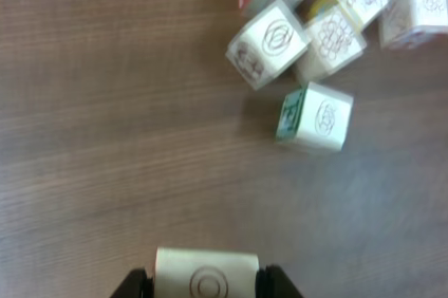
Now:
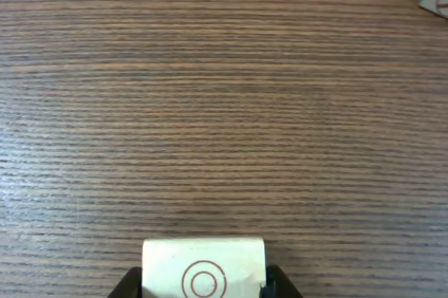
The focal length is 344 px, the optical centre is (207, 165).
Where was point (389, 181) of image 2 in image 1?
[272, 252]
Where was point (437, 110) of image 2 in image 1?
[292, 202]
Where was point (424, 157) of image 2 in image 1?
[288, 233]
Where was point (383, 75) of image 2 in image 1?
[260, 189]
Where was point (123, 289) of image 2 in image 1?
on the gripper
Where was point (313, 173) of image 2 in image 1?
hidden
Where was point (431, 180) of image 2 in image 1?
[293, 244]
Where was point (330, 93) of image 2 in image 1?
[233, 209]
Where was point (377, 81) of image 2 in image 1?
[258, 194]
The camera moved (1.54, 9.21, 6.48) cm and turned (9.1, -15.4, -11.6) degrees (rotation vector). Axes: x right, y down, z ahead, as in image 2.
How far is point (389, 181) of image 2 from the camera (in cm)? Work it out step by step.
Same point in image 1: (272, 252)
Lens distortion: small
Without the rotation = (272, 252) rotated by (-9.1, 15.4, 11.6) degrees = (354, 348)
Shift in y = 348 − 181 = 167 px
Pixels from centre = 348 − 165 = 183 px
Depth = (focal length × move down − pixels from centre × move ahead) ÷ shift = (344 × 9.21 − 183 × 6.48) ÷ 167 = (3168.24 − 1185.84) ÷ 167 = 1982.4 ÷ 167 = 11.9 cm
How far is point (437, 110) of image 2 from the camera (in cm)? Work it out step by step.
Same point in image 1: (292, 202)
Lens distortion: small
Without the rotation = (292, 202) rotated by (-9.1, 15.4, 11.6) degrees = (388, 296)
Shift in y = 296 − 110 = 186 px
Pixels from centre = 296 − 165 = 131 px
Depth = (focal length × move down − pixels from centre × move ahead) ÷ shift = (344 × 9.21 − 131 × 6.48) ÷ 186 = (3168.24 − 848.88) ÷ 186 = 2319.36 ÷ 186 = 12.5 cm
